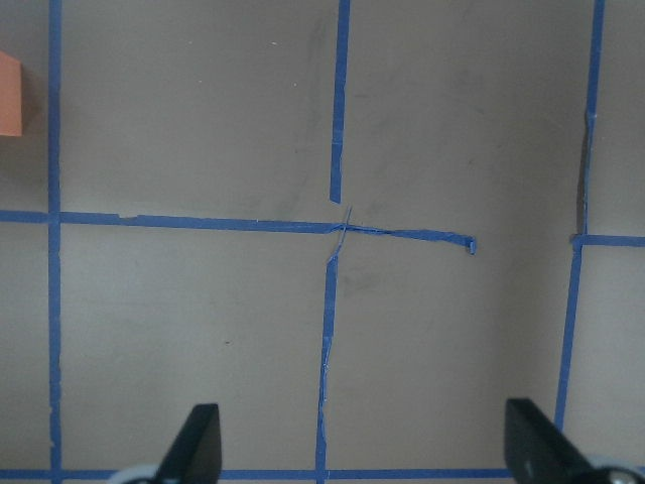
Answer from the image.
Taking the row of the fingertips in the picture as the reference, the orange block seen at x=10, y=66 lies above it.
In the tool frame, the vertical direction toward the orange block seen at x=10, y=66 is up.
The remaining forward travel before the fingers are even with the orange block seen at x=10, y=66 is 23.6cm.
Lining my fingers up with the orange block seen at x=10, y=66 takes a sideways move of 27.0cm left.
